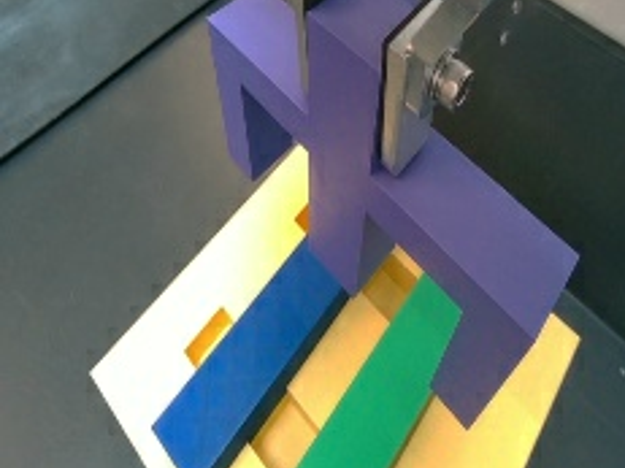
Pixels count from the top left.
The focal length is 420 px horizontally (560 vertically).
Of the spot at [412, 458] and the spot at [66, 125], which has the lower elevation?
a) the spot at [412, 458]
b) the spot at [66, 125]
b
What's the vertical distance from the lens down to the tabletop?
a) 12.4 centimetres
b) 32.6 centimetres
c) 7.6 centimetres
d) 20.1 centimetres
b
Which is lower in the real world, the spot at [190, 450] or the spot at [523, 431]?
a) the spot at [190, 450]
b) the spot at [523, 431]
b
